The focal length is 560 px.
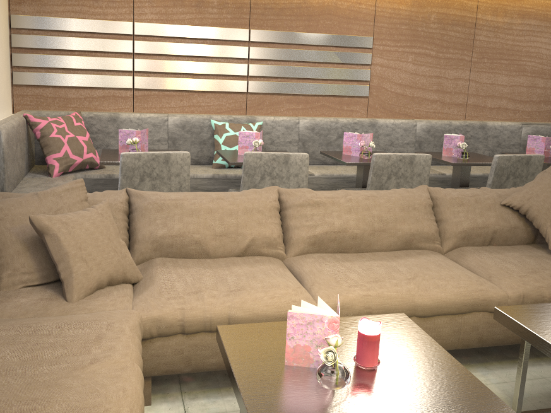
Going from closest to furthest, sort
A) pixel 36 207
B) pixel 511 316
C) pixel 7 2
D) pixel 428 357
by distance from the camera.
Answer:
pixel 428 357
pixel 511 316
pixel 36 207
pixel 7 2

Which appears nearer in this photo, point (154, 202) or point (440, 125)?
point (154, 202)

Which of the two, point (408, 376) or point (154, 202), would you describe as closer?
point (408, 376)

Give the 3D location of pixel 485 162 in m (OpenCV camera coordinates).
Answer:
(1.44, -0.30, 3.88)

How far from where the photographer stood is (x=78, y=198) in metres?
2.23

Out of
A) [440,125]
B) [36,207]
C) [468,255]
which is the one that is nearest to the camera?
[36,207]

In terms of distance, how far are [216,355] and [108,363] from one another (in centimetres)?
54

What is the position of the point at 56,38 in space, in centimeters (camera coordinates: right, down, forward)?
(-162, -124, 402)

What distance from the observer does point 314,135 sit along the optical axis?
4.55 meters

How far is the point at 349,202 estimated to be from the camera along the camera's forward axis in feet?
8.58

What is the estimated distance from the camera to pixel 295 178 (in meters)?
3.21

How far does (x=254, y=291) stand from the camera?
211 centimetres

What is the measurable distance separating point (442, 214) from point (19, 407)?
2.08 metres

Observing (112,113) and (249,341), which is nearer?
(249,341)

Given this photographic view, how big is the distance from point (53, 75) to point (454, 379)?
360 cm

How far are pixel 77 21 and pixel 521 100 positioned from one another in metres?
3.95

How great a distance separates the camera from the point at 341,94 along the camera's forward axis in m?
4.70

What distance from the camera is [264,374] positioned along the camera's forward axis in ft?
5.04

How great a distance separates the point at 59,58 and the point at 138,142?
3.86 ft

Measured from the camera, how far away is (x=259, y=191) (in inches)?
103

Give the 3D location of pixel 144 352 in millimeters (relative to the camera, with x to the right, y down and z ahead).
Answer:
(-456, 509, 1967)

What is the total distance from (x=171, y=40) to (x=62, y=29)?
797 millimetres

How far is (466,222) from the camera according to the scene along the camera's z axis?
2.75 meters
